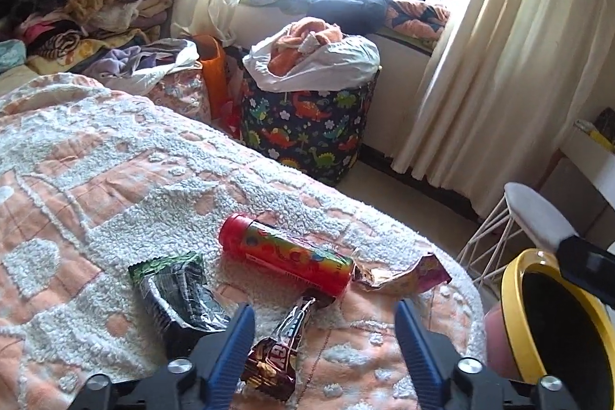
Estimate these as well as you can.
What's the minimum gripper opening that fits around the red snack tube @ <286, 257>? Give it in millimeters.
Somewhere near 26 mm.
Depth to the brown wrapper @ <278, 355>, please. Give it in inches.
That's 5.9 in.
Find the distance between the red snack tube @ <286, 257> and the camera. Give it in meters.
The camera is 0.190 m from the red snack tube @ <286, 257>.
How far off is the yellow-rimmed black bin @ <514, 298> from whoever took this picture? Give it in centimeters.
Its depth is about 22.4 cm.
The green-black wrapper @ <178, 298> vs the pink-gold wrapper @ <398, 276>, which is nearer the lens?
The green-black wrapper is nearer.
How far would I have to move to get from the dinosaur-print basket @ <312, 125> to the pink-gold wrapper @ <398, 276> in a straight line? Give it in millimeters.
It's about 890 mm.
